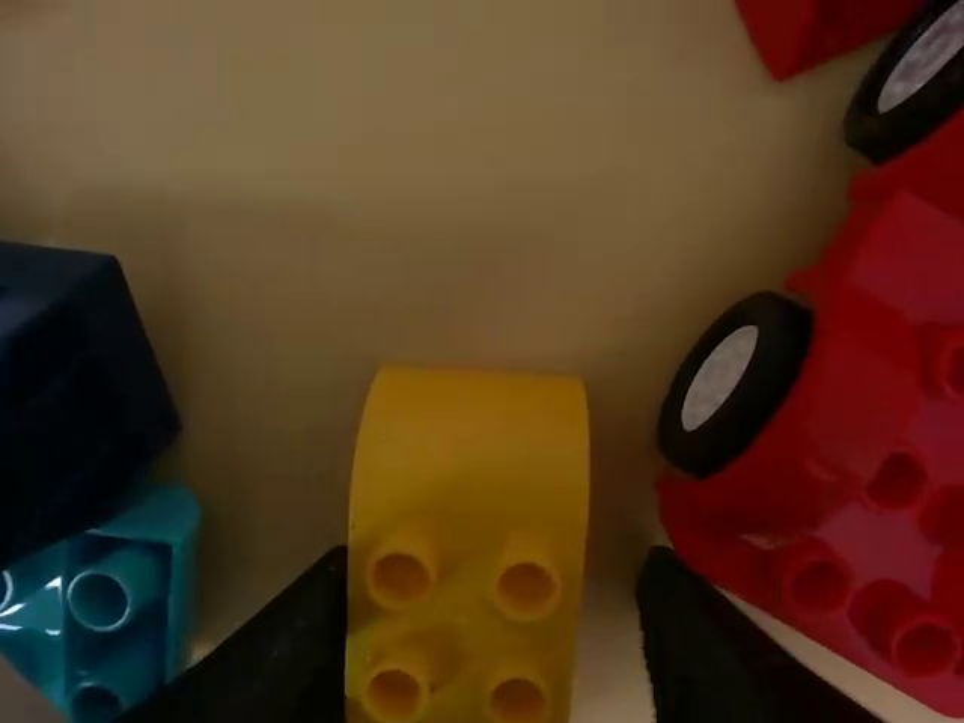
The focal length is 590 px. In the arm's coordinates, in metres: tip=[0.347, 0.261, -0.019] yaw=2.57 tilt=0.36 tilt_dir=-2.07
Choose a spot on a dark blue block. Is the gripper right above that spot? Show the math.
Dark blue block: pixel (68, 392)
Spot straight below the gripper: (497, 580)
Gap right in the picture ≈ -0.054 m
Gap up in the picture ≈ 0.033 m
Picture right, in the arm's axes = (cos(yaw), sin(yaw)) = (cos(2.57), sin(2.57)) = (-0.841, 0.541)
Picture up, in the arm's axes = (-sin(yaw), cos(yaw)) = (-0.541, -0.841)
Move = gap right · picture right + gap up · picture up = -0.054 · (-0.841, 0.541) + 0.033 · (-0.541, -0.841) = (0.028, -0.057) m
Target = tip + move = (0.347, 0.261) + (0.028, -0.057) = (0.375, 0.204) m
Length of the move = √(0.028² + (-0.057)²) = 0.064 m
Lined up (within 0.02 m)? 0.064 ≥ 0.02, so no
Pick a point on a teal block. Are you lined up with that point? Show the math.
Teal block: pixel (128, 589)
Spot straight below the gripper: (497, 580)
Gap right in the picture ≈ -0.051 m
Gap up in the picture ≈ 0.005 m
Picture right, in the arm's axes = (cos(yaw), sin(yaw)) = (cos(2.57), sin(2.57)) = (-0.841, 0.541)
Picture up, in the arm's axes = (-sin(yaw), cos(yaw)) = (-0.541, -0.841)
Move = gap right · picture right + gap up · picture up = -0.051 · (-0.841, 0.541) + 0.005 · (-0.541, -0.841) = (0.040, -0.032) m
Target = tip + move = (0.347, 0.261) + (0.040, -0.032) = (0.387, 0.229) m
Length of the move = √(0.040² + (-0.032)²) = 0.051 m
Lined up (within 0.02 m)? 0.051 ≥ 0.02, so no
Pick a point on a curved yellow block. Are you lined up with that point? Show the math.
Curved yellow block: pixel (470, 469)
Spot straight below the gripper: (497, 580)
Gap right in the picture ≈ -0.003 m
Gap up in the picture ≈ 0.023 m
Picture right, in the arm's axes = (cos(yaw), sin(yaw)) = (cos(2.57), sin(2.57)) = (-0.841, 0.541)
Picture up, in the arm's axes = (-sin(yaw), cos(yaw)) = (-0.541, -0.841)
Move = gap right · picture right + gap up · picture up = -0.003 · (-0.841, 0.541) + 0.023 · (-0.541, -0.841) = (-0.010, -0.021) m
Target = tip + move = (0.347, 0.261) + (-0.010, -0.021) = (0.337, 0.240) m
Length of the move = √((-0.010)² + (-0.021)²) = 0.023 m
Lined up (within 0.02 m)? 0.023 ≥ 0.02, so no
